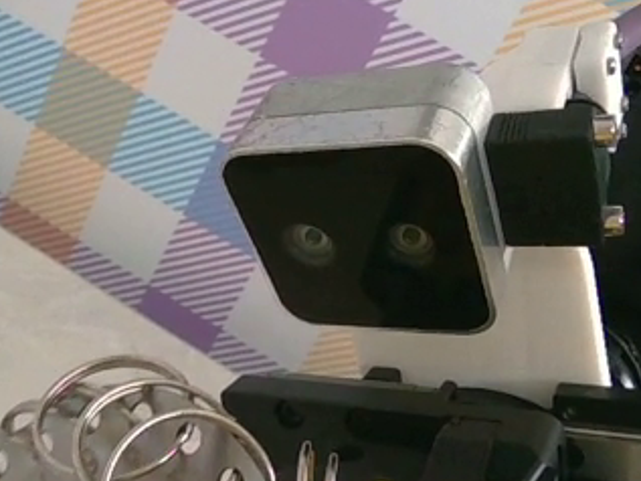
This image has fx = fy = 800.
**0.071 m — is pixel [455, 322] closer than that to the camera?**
no

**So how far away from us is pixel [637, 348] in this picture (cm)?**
In this image, the depth of pixel [637, 348] is roughly 21.2 cm.

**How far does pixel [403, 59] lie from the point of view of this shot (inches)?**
Along the camera's viewing axis, pixel [403, 59] is 26.7 in out.

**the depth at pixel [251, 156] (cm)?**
Seen from the camera, pixel [251, 156] lies at a depth of 13.7 cm.

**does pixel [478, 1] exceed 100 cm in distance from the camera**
no

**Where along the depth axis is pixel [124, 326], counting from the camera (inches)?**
The camera is separated from pixel [124, 326] by 27.9 in.

